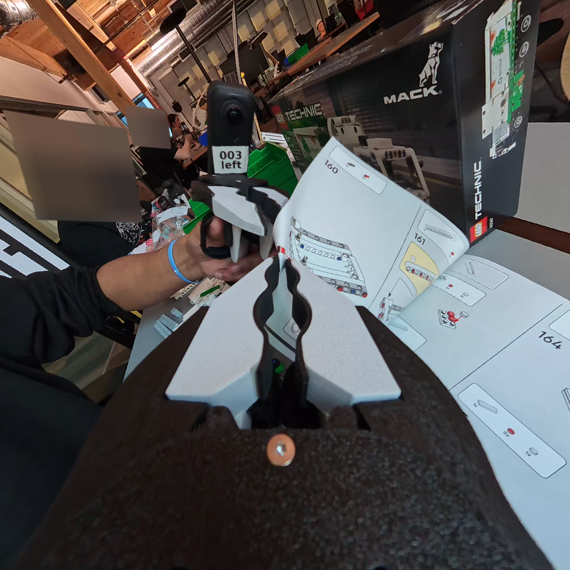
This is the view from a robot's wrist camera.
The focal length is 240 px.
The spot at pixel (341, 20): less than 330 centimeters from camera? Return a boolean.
false
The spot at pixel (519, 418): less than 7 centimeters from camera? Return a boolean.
false
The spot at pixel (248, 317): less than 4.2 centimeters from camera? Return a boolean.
false
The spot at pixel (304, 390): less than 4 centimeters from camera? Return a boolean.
false
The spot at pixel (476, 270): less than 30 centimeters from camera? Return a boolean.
true
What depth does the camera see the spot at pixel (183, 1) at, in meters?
around 4.644 meters
